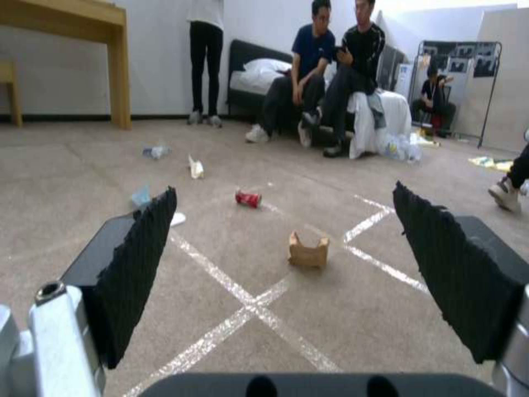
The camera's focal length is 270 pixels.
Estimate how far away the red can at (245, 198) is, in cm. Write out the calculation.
Real size ~ 14.0 cm
Edge pixels: (234, 196), (260, 202)
Size in the image = sqrt((260 - 234)**2 + (202 - 196)**2) = 27 px
Depth = focal length * real size / size in the image = 270 * 14.0 / 27 = 140.0 cm
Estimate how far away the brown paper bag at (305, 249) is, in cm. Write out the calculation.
Real size ~ 13.6 cm
Edge pixels: (289, 247), (327, 253)
Size in the image = sqrt((327 - 289)**2 + (253 - 247)**2) = 38 px
Depth = focal length * real size / size in the image = 270 * 13.6 / 38 = 96.6 cm
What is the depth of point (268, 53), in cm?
416.7
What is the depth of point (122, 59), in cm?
238.1
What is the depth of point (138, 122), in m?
2.855
